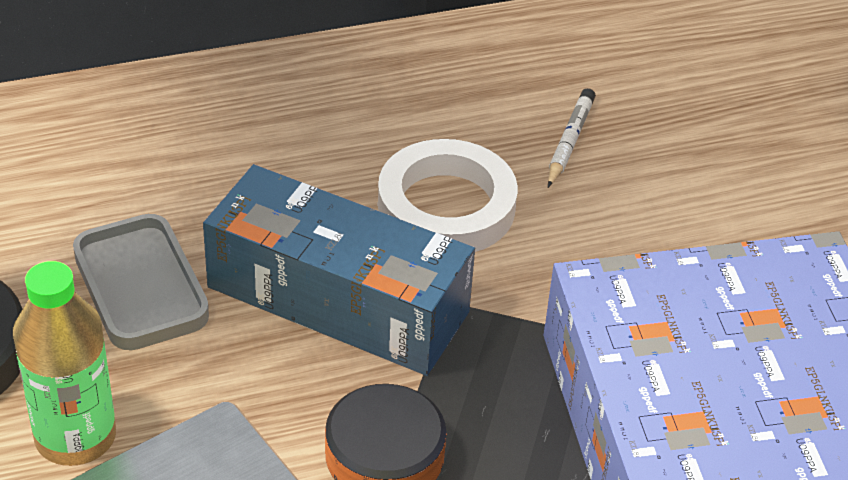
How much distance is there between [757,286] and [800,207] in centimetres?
20.5

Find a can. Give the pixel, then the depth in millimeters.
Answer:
[385,435], 1152 millimeters

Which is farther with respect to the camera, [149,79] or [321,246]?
[149,79]

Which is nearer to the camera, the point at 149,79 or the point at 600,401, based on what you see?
the point at 600,401

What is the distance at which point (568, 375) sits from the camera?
3.961 feet

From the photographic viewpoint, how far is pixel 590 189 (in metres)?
1.39

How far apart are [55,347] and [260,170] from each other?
261 millimetres

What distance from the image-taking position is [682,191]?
1.40 meters

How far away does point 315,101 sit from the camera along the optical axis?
1.46 metres

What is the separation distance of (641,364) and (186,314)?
0.35m

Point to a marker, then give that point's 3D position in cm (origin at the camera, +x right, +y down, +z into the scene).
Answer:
[571, 134], at (12.7, -9.1, 142.2)

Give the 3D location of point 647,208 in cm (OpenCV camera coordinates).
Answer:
(18.6, -2.6, 137.9)

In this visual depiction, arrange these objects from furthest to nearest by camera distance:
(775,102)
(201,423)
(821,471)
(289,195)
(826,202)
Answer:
(775,102) > (826,202) > (289,195) > (201,423) > (821,471)

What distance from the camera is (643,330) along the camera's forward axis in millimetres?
1171

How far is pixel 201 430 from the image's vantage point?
1.18 m

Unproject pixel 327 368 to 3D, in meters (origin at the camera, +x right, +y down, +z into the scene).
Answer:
(-0.072, 0.096, 1.241)

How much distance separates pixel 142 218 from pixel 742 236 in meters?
0.49

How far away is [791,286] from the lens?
1208mm

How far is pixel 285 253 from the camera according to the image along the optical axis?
1.22 m
